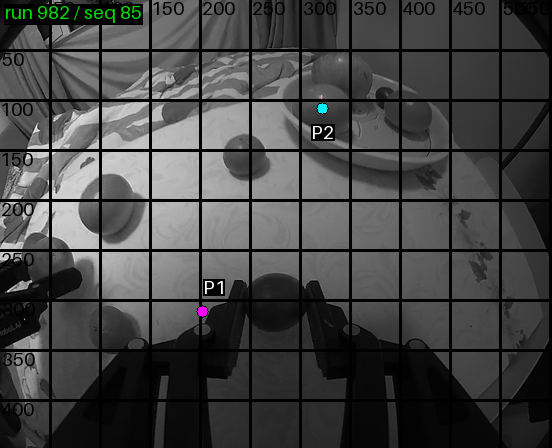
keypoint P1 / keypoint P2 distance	18.6 cm.
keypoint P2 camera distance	17.2 cm.
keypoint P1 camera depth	13.5 cm.
